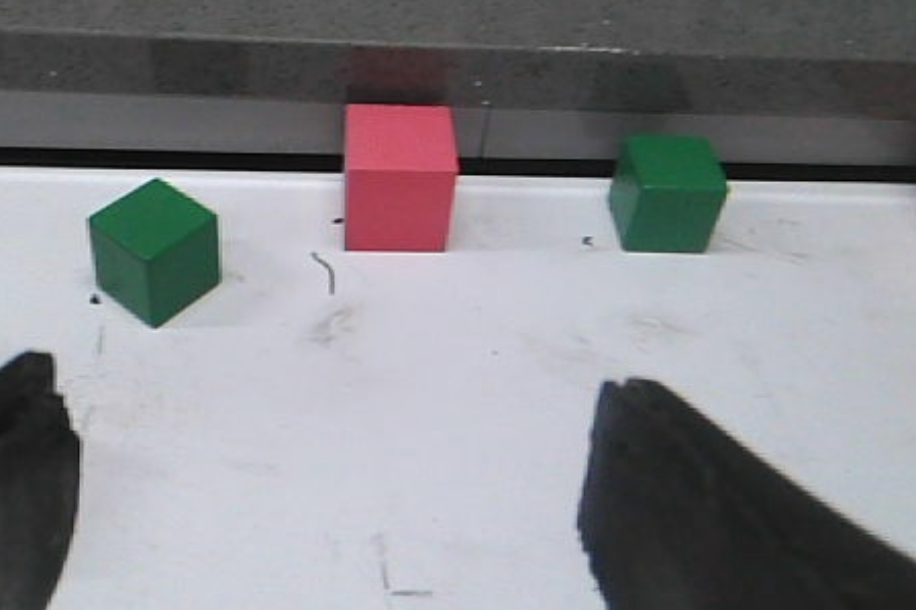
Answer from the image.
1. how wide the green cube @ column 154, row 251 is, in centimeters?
7.3 cm
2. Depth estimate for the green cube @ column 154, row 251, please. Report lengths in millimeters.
485 mm
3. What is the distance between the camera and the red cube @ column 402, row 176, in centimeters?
52.8 cm
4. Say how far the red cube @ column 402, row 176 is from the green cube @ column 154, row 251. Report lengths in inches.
5.3 in
